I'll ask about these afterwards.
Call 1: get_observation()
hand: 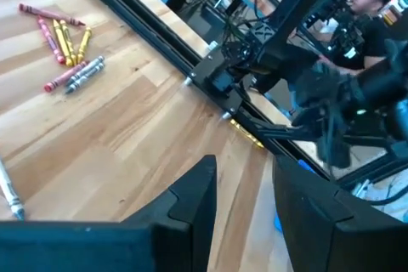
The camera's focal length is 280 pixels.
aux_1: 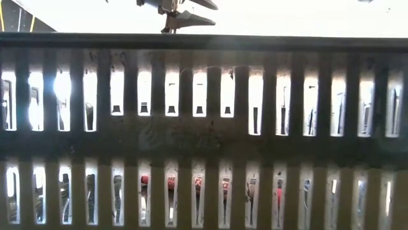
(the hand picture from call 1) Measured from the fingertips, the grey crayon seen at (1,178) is 28 cm away.
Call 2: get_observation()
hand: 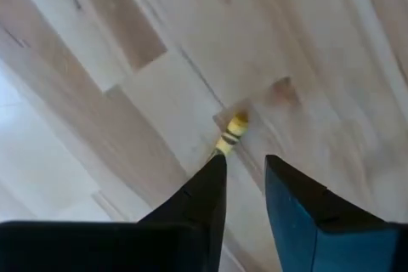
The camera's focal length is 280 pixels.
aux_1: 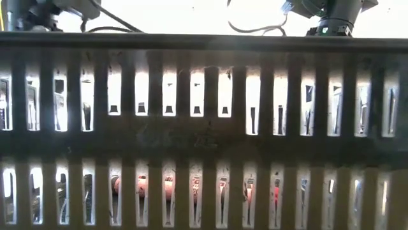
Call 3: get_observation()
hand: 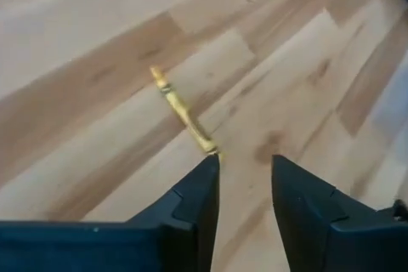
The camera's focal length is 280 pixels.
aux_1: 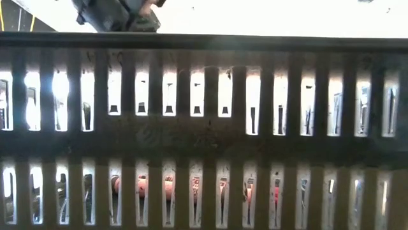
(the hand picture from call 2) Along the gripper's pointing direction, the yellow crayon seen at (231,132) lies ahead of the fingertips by 4 cm.
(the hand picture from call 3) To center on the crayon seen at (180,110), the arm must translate left.
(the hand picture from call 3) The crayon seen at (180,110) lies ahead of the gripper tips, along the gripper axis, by 11 cm.
